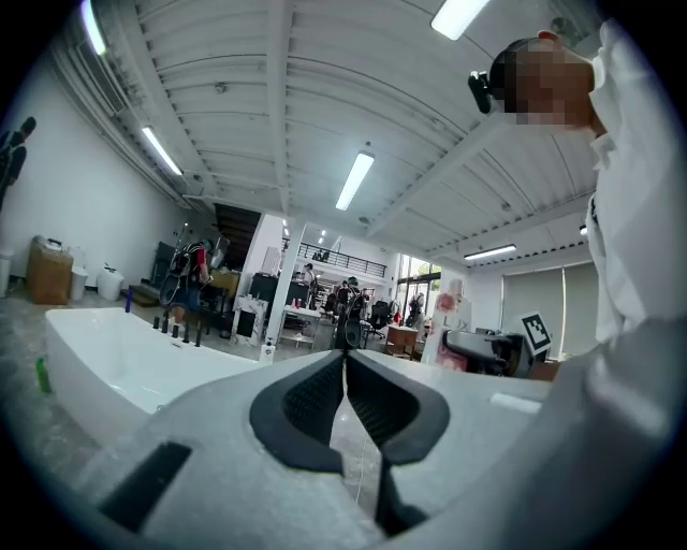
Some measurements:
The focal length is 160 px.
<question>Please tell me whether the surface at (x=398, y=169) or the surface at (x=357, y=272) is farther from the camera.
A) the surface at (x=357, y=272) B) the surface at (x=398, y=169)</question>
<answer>A) the surface at (x=357, y=272)</answer>
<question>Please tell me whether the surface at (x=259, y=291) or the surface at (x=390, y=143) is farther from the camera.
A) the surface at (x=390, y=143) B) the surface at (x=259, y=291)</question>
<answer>B) the surface at (x=259, y=291)</answer>
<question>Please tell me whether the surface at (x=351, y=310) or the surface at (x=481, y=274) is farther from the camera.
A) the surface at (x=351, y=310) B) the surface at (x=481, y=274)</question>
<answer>B) the surface at (x=481, y=274)</answer>
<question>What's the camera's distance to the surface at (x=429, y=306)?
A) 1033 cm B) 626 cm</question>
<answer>B) 626 cm</answer>
